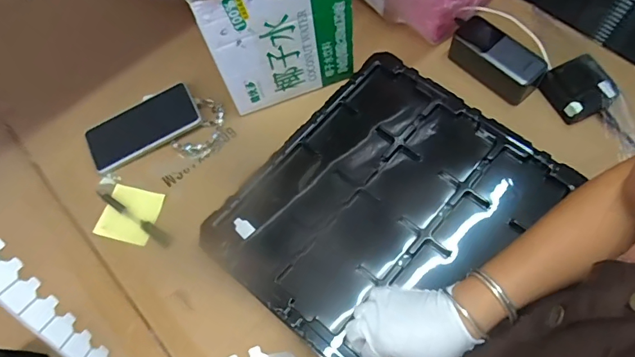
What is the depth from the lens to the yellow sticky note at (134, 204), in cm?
60.2
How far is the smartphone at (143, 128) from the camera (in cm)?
63.6
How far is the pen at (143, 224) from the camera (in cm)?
60.1
